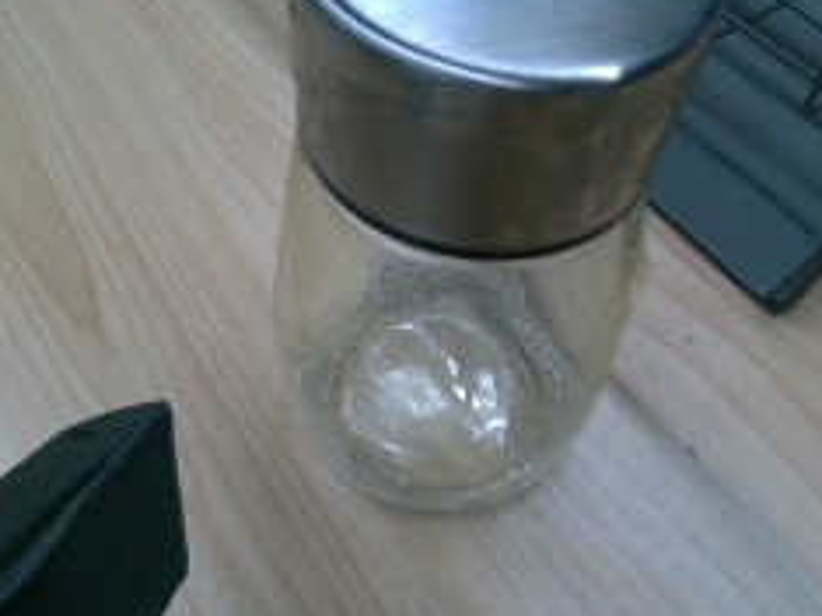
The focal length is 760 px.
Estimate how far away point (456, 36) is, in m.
0.07
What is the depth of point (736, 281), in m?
0.20
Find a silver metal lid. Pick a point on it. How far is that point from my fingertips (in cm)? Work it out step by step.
Where the fingertips would meet: pixel (513, 418), depth ≈ 11.2 cm
Silver metal lid: pixel (498, 68), depth ≈ 7.4 cm
Forward = object depth - fingertip depth = 7.4 - 11.2 = -3.8 cm
Right of the fingertips ≈ -0.4 cm
Down from the fingertips ≈ -3.6 cm
Total distance = √(forward² + right² + down²) = √((-3.8)² + (-0.4)² + (-3.6)²) = 5.2 cm
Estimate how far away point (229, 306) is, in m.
0.18
